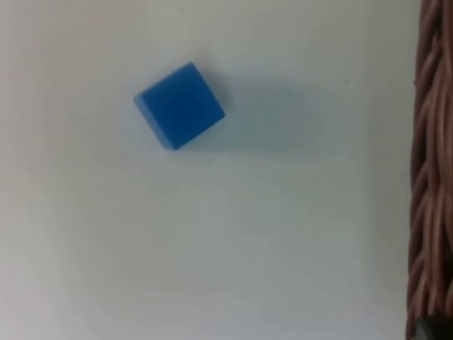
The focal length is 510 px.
Question: What's the distance from my viewpoint to the blue cube at <180, 105>? No need to be exact. Don't use digits.
Answer: twenty-four centimetres

Question: To grasp the blue cube at <180, 105>, what opening width is needed? No need to be exact. Don't use digits.
Answer: three centimetres

